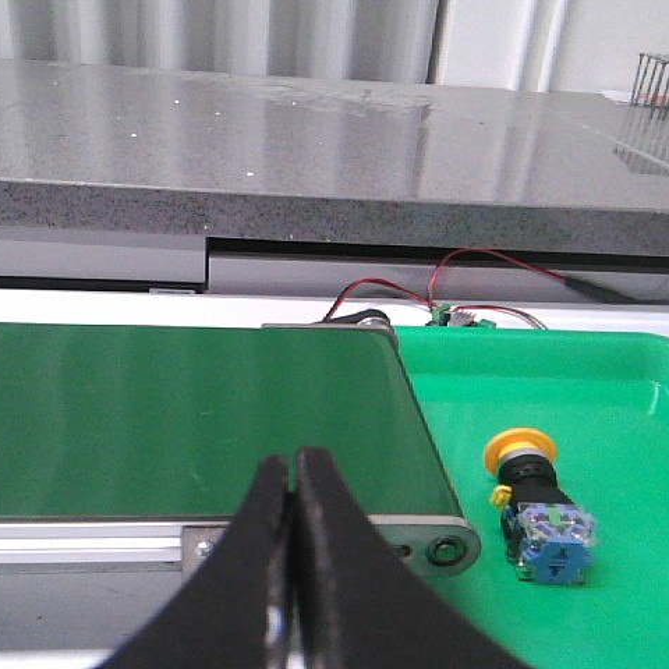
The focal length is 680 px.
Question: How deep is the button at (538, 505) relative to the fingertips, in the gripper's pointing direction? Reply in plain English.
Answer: Roughly 7.1 in.

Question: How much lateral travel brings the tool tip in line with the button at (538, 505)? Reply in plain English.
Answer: 4.5 in right.

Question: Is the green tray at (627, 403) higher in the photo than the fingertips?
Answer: Yes.

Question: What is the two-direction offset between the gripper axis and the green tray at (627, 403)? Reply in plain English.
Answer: Move the gripper 8.7 in right and 5.7 in down.

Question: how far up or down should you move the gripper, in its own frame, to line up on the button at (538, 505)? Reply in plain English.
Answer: For the arm to point straight at the button at (538, 505), its up/down shift in gripper coordinates is 5.1 in down.

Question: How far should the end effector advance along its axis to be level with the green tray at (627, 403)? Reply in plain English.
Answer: Close to 12.5 in.

